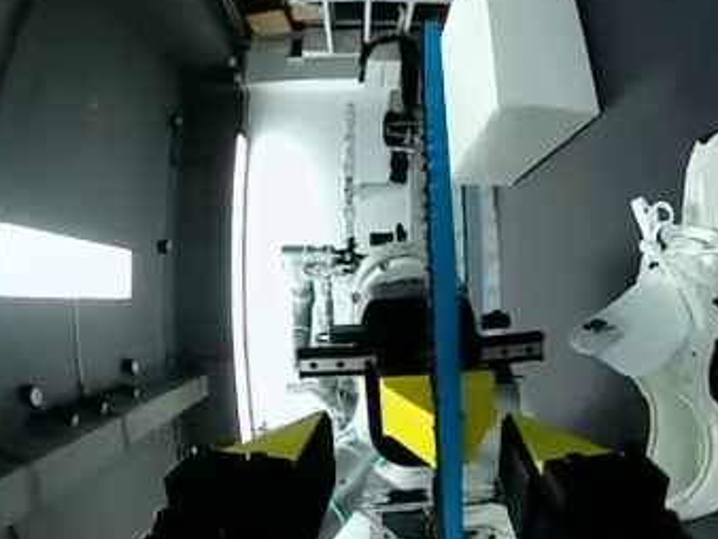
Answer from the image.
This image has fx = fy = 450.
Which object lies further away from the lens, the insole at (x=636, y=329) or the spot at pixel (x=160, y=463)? the spot at pixel (x=160, y=463)
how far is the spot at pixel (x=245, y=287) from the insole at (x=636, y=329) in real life 4.83 meters
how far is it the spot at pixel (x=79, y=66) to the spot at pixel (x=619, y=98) 3.80 meters
